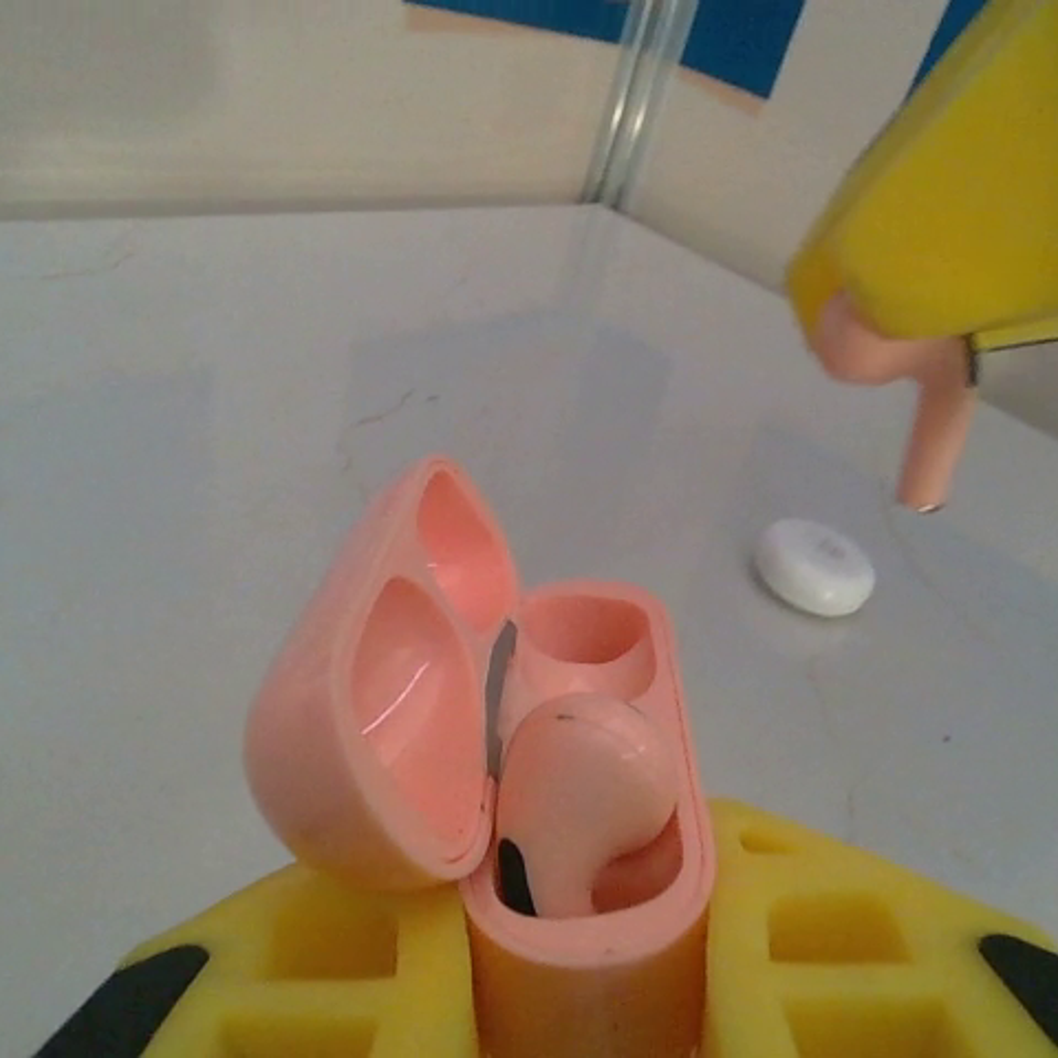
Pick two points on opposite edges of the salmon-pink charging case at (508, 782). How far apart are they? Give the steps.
Real span ≈ 3.8 cm
Edge pixels: (292, 637), (703, 914)
Span in pixels = √((703 - 292)² + (914 - 637)²) = 496 px
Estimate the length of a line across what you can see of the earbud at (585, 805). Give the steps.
Real span ≈ 1.5 cm
Edge pixels: (497, 805), (675, 805)
Span in pixels = 675 - 497 = 178 px
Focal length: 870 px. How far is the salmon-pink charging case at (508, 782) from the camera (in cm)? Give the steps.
Depth = focal length · real span / span in pixels = 870 · 3.8 / 496 = 6.7 cm
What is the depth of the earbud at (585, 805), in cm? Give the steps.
Depth = focal length · real span / span in pixels = 870 · 1.5 / 178 = 7.3 cm
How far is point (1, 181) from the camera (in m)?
0.45
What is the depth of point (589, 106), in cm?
77.4
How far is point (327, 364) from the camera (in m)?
0.41
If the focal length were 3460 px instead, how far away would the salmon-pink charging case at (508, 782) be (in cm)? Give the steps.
Depth = focal length · real span / span in pixels = 3460 · 3.8 / 496 = 26.5 cm
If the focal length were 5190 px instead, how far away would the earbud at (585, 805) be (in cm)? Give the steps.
Depth = focal length · real span / span in pixels = 5190 · 1.5 / 178 = 43.7 cm
